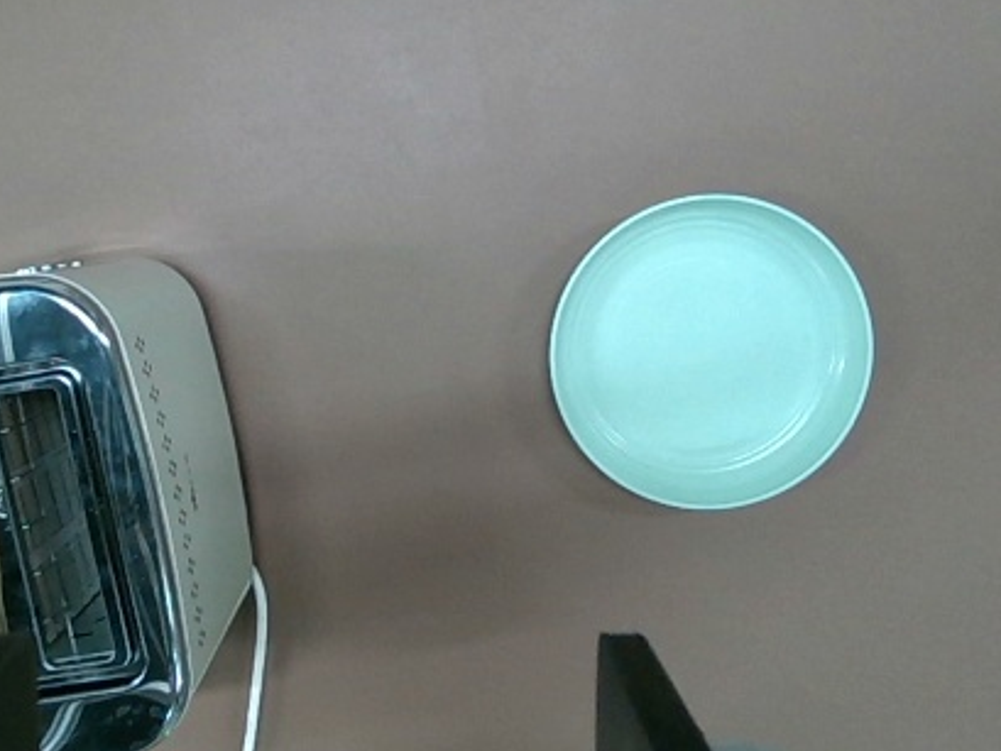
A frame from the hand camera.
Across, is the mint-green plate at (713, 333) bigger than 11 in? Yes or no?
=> no
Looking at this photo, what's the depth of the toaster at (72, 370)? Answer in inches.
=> 17.7 in
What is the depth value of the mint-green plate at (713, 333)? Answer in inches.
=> 23.8 in
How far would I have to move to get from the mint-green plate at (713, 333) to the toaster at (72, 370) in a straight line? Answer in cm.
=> 39.0 cm
